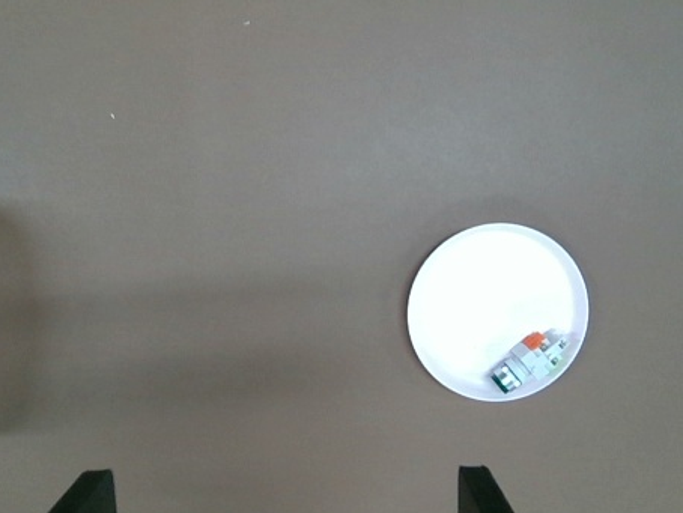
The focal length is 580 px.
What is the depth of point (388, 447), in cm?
63.0
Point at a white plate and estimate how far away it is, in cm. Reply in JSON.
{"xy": [497, 283], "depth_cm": 60.5}
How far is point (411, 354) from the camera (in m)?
0.62
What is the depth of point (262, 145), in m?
0.60
